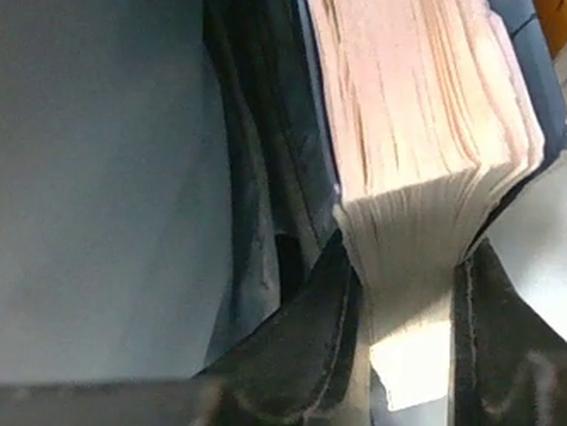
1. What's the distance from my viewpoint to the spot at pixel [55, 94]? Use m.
0.212
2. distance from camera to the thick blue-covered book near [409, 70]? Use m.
0.103
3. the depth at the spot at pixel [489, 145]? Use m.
0.098
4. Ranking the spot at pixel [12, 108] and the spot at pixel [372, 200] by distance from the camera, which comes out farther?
spot at pixel [12, 108]
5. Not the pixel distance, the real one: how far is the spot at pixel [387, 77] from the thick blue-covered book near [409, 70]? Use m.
0.004
